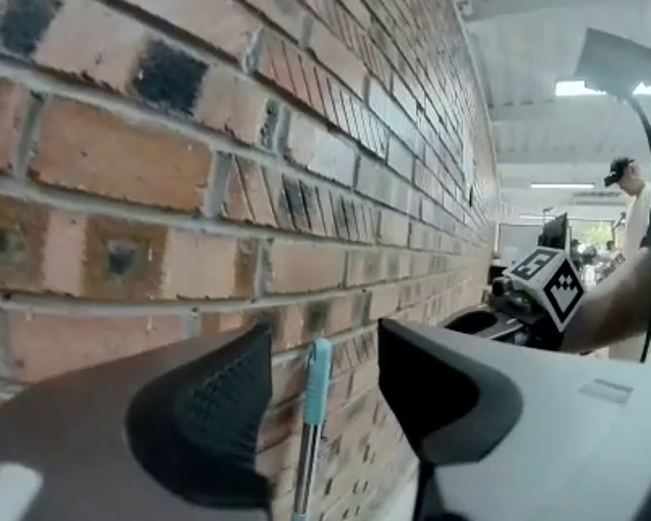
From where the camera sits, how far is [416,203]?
1.526 ft

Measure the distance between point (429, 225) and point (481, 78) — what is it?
2.50 meters

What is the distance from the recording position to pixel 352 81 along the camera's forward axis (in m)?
0.25

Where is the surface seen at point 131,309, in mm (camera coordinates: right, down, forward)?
(-120, 37, 133)

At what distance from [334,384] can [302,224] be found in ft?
0.76

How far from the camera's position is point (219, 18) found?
0.12 meters

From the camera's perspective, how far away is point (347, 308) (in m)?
0.32

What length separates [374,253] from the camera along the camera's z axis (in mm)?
355

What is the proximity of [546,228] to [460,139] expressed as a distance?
9.424ft

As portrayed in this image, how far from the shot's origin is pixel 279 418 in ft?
0.85

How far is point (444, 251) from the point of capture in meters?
0.70

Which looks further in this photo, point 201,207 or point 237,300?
point 237,300

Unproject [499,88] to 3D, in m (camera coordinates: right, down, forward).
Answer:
(1.907, -1.729, 1.843)

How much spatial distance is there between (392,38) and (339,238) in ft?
1.27

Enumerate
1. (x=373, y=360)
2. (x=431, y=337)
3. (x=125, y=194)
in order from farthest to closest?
(x=373, y=360) → (x=125, y=194) → (x=431, y=337)

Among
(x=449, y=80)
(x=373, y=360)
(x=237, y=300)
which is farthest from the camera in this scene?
(x=449, y=80)

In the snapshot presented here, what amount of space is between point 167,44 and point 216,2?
0.199ft

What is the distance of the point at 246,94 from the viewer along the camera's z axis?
0.16 metres

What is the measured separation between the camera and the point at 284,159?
20.0 centimetres

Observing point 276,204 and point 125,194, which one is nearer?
point 125,194

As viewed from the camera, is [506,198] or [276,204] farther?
[506,198]

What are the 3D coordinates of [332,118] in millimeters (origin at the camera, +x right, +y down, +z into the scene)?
(9, -155, 238)

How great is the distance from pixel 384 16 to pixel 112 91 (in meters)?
0.45
